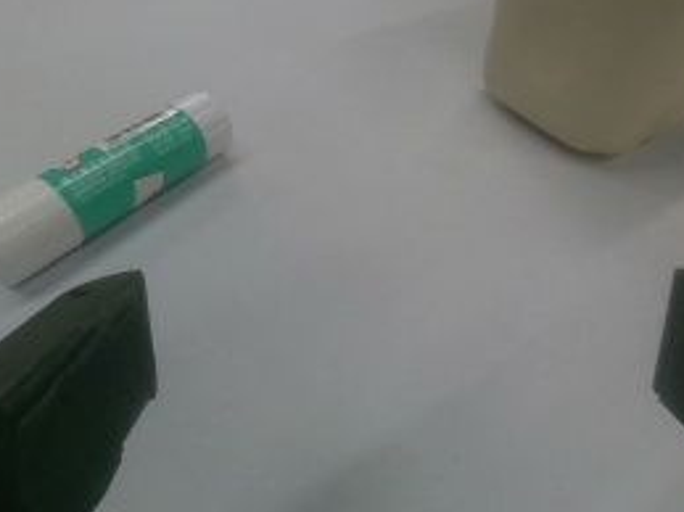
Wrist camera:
How far off is the cup at <621, 32> from whoever took this picture? Tell me briefly. Answer: I'd say 20.0 centimetres.
Is pixel <106, 510> nearer the camera than the glue stick at <101, 180>, or is it the reverse? Tell me briefly. Answer: Pixel <106, 510> is the nearer one.
What's the depth of pixel <326, 352> in this frame? Tell me briefly. Answer: Approximately 17.2 centimetres.
How far away from the viewer does pixel <183, 471> sit? Tell me briefly. Answer: Pixel <183, 471> sits about 14.6 centimetres away.
What distance is pixel <83, 494> from the camera at? Tell me briefly. Answer: It's 7.0 centimetres away.
If I'm looking through this camera, how far away is pixel <69, 215>? Tell me briefly. Answer: 18.4 centimetres.
